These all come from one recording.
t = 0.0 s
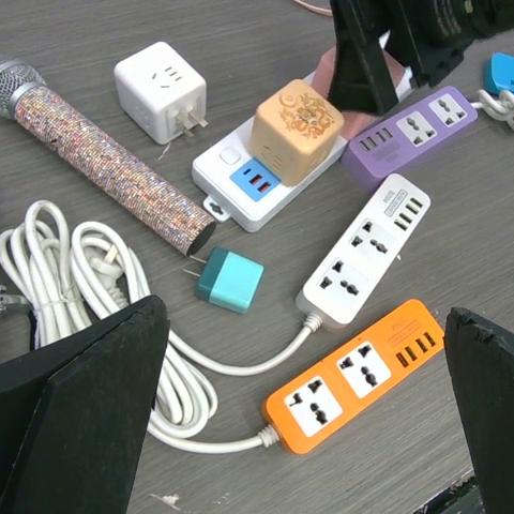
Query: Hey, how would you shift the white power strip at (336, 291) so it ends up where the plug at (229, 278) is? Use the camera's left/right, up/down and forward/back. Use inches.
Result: left by 3.4 / up by 0.5 / back by 0.5
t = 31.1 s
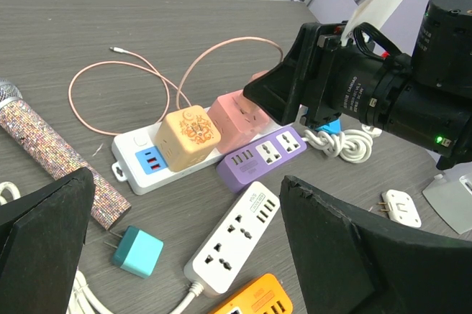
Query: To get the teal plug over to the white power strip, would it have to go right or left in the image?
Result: right
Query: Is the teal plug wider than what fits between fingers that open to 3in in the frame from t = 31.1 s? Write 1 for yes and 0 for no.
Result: 0
